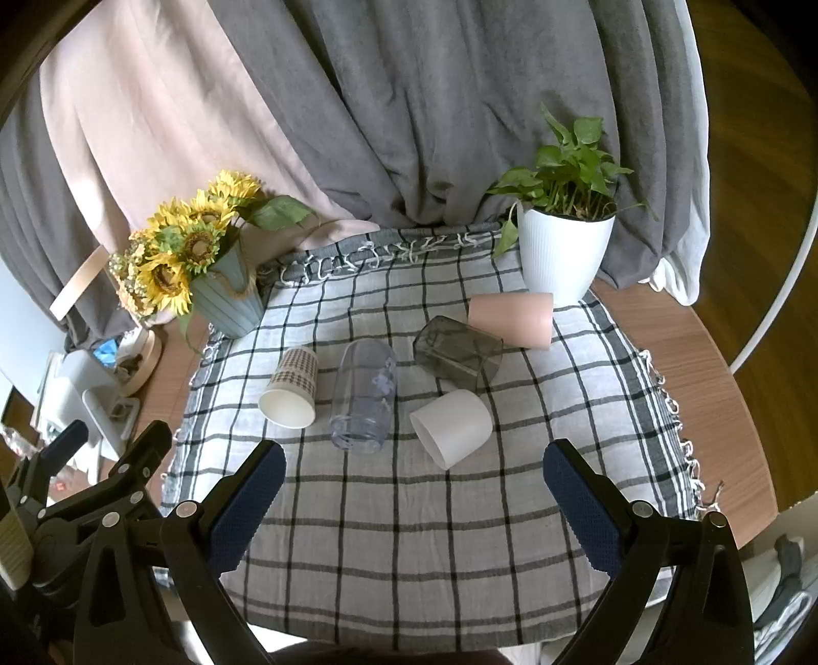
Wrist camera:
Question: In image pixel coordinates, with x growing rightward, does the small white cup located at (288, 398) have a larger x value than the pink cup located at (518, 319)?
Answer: no

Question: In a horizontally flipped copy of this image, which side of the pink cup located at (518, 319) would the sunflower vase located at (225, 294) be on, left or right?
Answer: right

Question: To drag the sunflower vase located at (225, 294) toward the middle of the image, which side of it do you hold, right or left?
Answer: right

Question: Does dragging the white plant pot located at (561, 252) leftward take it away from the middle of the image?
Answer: no

